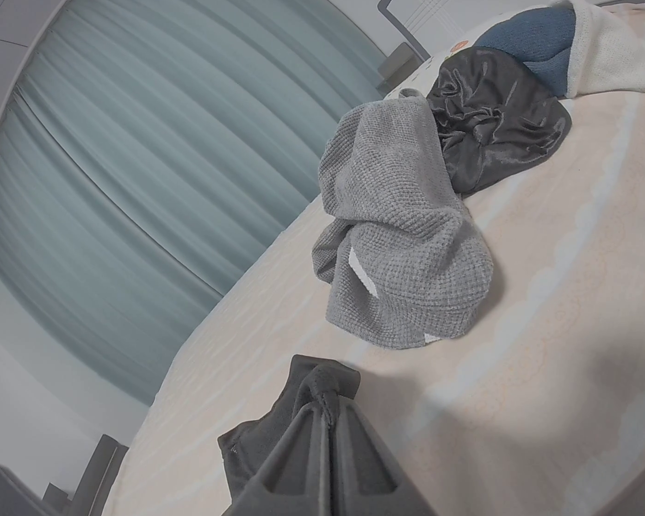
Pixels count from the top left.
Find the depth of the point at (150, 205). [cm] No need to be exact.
~120 cm
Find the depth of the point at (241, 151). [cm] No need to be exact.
~119 cm
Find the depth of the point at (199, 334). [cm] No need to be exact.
~92 cm
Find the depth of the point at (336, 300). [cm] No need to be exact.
~18 cm
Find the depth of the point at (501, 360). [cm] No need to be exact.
~9 cm
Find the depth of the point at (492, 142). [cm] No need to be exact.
~18 cm
